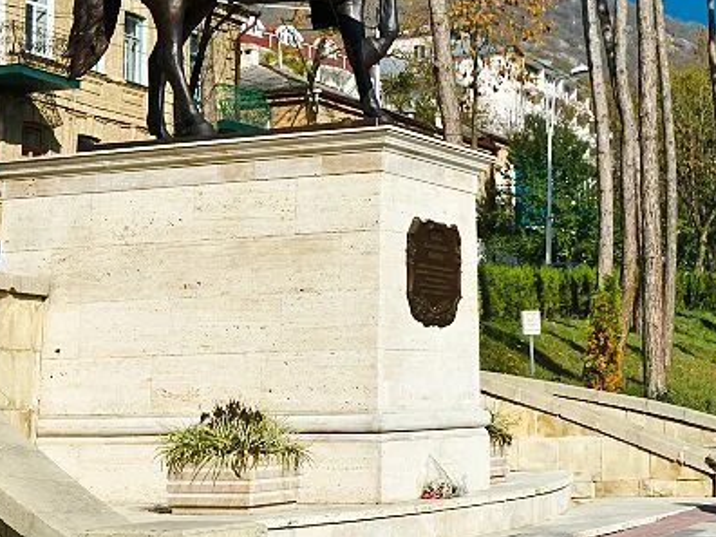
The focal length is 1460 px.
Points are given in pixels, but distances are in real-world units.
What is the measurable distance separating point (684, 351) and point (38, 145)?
17566 mm

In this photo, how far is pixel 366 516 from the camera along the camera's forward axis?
9.57 m

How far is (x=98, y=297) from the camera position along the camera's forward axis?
11398mm

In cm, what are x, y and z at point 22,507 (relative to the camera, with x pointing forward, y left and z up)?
(750, 159, -114)

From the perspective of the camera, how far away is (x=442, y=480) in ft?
35.4

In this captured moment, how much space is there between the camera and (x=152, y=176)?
1127 centimetres

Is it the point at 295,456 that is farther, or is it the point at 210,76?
the point at 210,76

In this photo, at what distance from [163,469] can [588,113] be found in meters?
59.4

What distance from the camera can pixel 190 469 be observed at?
1025cm

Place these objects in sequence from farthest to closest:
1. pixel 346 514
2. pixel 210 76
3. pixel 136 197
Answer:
pixel 210 76 → pixel 136 197 → pixel 346 514

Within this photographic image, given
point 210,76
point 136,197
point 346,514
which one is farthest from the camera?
point 210,76

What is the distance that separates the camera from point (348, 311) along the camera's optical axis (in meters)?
10.4

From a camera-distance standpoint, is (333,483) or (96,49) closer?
(333,483)

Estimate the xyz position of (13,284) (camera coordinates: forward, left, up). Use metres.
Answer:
(11.29, 2.50, -0.10)

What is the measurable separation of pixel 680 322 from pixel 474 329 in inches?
1084

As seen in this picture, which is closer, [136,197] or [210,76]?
[136,197]

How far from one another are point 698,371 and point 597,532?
61.7 ft

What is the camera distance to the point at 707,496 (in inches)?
561

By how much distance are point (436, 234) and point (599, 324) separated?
11639mm

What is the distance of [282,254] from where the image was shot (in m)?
10.7

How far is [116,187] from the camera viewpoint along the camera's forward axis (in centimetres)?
1142

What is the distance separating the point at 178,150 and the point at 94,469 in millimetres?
2393

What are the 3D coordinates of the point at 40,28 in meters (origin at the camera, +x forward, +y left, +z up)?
(39.54, 8.21, 6.33)
